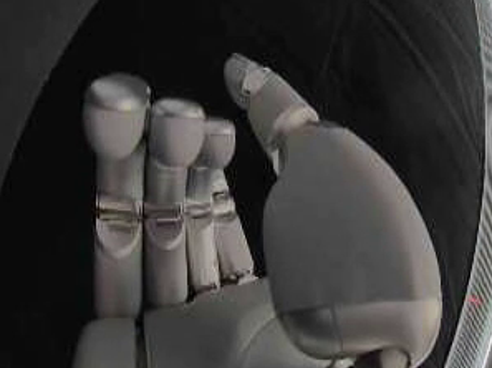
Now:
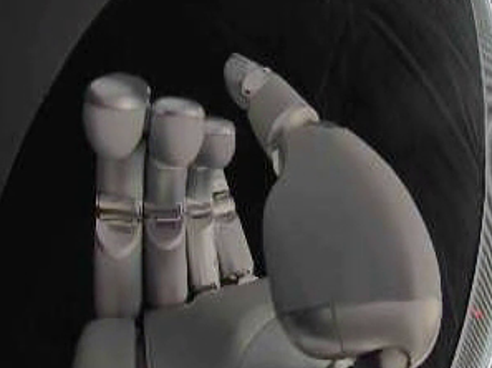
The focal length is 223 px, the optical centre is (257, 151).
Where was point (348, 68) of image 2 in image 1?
[349, 54]
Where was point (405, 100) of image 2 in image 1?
[405, 86]
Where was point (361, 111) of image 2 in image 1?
[362, 97]
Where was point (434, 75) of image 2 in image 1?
[435, 63]
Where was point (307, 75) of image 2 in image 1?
[307, 60]
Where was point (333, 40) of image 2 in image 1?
[334, 25]
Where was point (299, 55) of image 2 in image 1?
[299, 40]
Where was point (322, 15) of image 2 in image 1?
[322, 0]
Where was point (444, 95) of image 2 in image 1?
[445, 83]
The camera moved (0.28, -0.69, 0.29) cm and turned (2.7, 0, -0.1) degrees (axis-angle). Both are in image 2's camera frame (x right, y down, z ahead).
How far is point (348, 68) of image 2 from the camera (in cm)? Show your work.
In image 1: (349, 54)
Lens distortion: too large to triangulate
Estimated depth: about 80.7 cm
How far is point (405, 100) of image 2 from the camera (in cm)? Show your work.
In image 1: (405, 86)
Lens distortion: too large to triangulate
Estimated depth: about 93.2 cm
